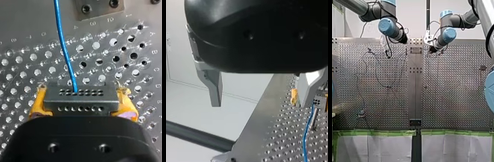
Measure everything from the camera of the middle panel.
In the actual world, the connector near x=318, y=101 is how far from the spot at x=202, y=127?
about 123 cm
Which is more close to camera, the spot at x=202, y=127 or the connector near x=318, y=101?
the connector near x=318, y=101
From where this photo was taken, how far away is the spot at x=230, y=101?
about 175 cm
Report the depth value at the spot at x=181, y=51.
about 174 cm
